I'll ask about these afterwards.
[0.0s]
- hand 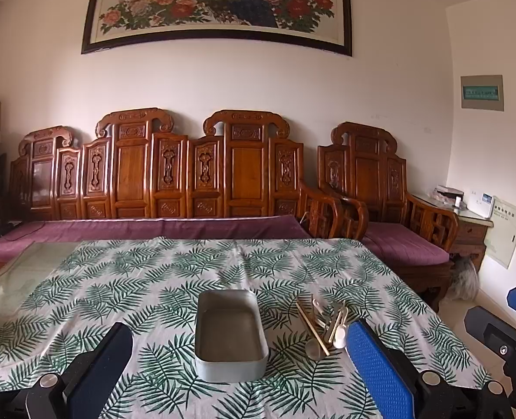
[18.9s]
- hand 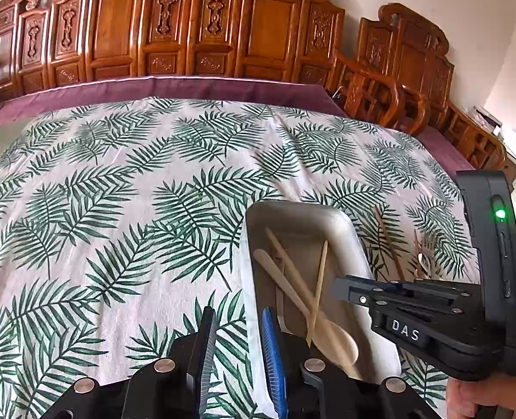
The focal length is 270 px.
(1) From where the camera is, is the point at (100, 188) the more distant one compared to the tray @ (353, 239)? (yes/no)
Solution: yes
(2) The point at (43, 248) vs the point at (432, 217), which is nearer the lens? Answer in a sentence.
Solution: The point at (43, 248) is closer to the camera.
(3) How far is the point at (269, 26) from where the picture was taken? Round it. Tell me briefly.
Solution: Depth: 1.0 m.
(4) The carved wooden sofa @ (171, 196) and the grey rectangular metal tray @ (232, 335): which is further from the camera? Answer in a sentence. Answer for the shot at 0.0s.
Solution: The carved wooden sofa is deeper.
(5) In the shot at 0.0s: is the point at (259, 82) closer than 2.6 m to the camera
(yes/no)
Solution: yes
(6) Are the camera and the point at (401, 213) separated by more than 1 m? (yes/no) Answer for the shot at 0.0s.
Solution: yes
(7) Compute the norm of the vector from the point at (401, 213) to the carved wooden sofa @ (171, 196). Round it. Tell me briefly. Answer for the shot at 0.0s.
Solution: Looks like 1.6 m.
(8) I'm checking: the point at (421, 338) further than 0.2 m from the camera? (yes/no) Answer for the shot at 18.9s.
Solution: no
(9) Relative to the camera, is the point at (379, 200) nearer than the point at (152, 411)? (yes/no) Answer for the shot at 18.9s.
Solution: no
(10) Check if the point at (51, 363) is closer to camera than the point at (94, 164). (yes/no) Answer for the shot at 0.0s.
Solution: yes
